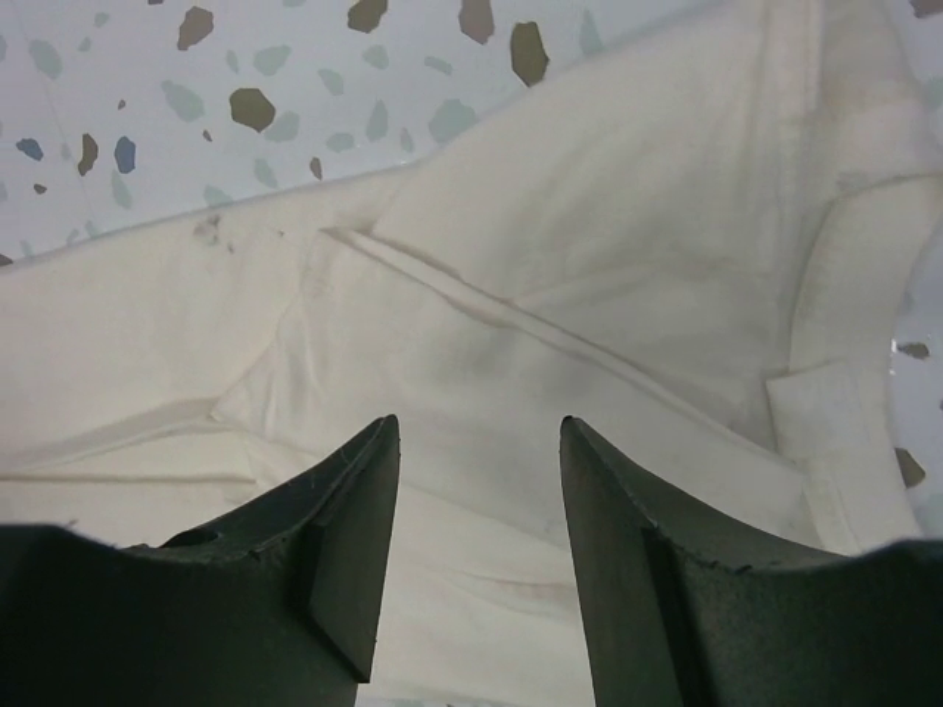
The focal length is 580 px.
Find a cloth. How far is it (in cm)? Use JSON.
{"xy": [594, 258], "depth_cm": 20.3}
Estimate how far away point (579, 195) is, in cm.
19.8
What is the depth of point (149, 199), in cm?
25.5
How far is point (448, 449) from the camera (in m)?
0.242
